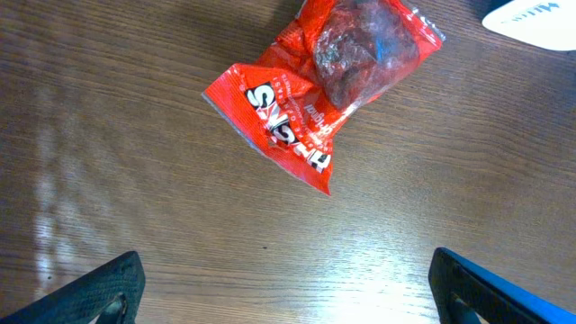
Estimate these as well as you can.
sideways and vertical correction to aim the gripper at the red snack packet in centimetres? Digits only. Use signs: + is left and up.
(-4.4, 5.8)

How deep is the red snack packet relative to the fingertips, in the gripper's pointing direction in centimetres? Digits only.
13.9

